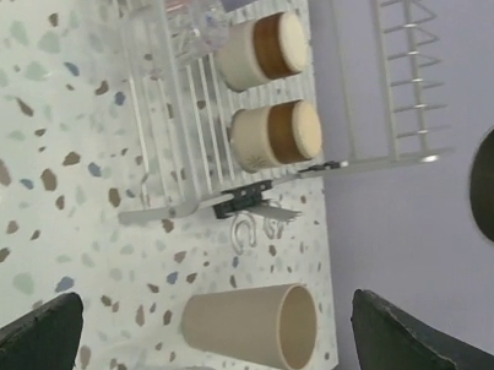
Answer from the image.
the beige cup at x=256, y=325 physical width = 2.8 inches
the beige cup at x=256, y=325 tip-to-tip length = 5.7 inches
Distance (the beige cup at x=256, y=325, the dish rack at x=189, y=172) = 6.4 inches
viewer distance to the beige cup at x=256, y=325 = 18.0 inches
